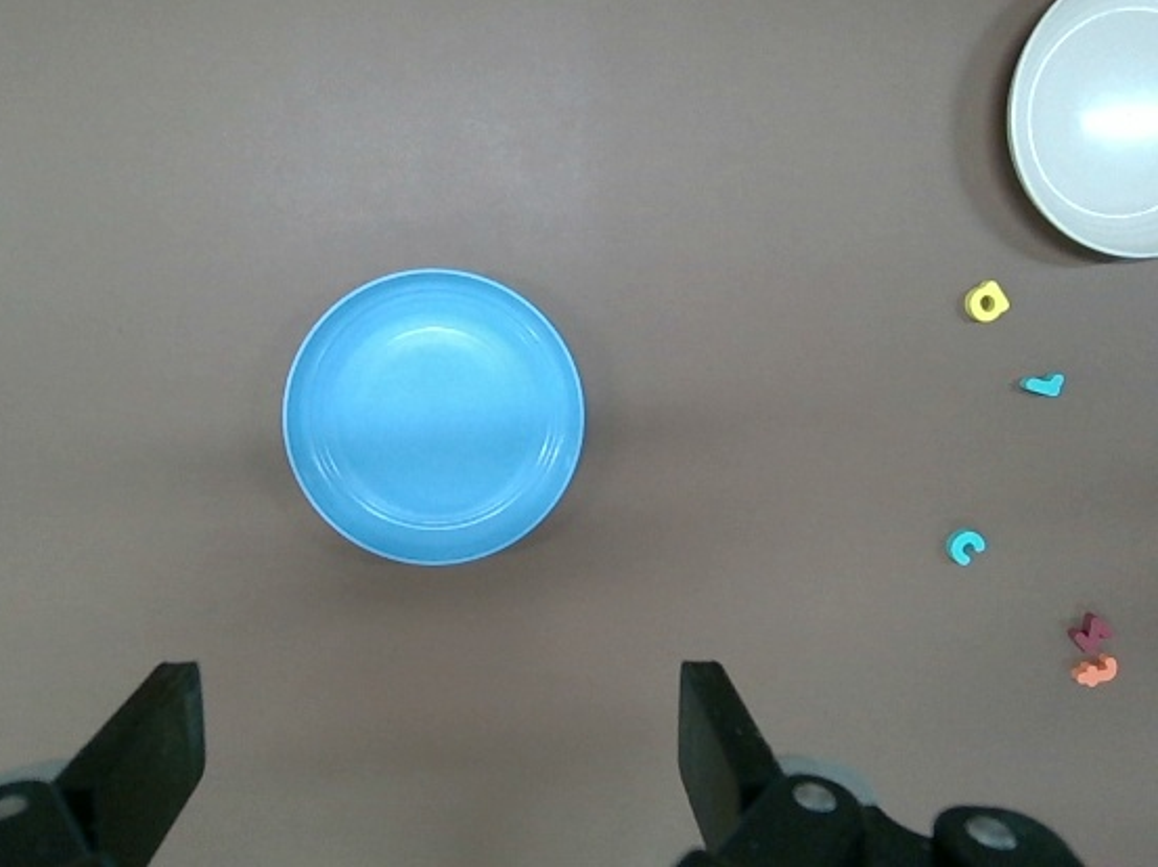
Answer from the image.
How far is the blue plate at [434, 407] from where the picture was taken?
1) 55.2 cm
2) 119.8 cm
1)
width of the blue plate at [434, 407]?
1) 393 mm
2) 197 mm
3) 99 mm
2)
